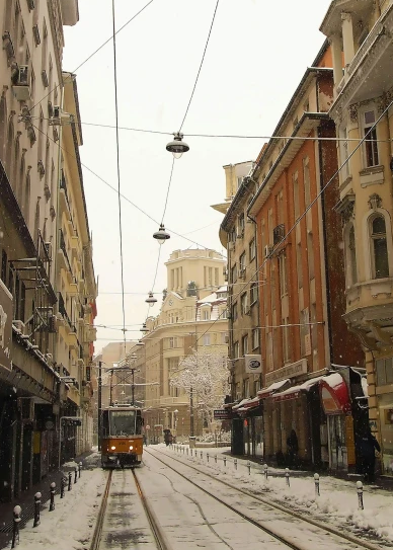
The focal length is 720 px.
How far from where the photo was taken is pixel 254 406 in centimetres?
3969

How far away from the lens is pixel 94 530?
48.2ft

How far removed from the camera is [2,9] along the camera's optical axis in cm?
1613

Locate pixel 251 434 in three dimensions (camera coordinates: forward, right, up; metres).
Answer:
(47.49, 3.60, -10.34)

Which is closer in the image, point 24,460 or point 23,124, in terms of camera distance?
point 23,124

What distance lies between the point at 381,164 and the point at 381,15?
4.67m

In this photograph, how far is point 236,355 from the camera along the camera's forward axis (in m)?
52.8

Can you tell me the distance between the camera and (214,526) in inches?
582

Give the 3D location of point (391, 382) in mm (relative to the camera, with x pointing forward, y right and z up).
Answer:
(23500, 6317, -3470)

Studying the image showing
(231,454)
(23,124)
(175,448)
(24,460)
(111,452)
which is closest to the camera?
(23,124)

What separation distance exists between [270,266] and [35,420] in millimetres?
17829

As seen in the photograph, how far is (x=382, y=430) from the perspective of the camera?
24.4 m

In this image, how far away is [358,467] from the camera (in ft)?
79.9

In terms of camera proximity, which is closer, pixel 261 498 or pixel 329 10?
pixel 261 498

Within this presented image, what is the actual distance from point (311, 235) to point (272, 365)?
10196mm

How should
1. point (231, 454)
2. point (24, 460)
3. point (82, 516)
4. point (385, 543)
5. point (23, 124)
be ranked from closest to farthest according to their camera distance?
point (385, 543)
point (82, 516)
point (23, 124)
point (24, 460)
point (231, 454)

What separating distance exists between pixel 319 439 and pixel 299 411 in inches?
120

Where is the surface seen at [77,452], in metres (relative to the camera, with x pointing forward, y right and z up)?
(63.70, -10.37, -15.42)

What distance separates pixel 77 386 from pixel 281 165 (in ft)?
81.0

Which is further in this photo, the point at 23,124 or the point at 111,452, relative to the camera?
the point at 111,452

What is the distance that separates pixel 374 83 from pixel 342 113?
2023 mm

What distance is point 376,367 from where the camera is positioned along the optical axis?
81.6 ft

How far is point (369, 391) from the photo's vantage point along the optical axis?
2522cm
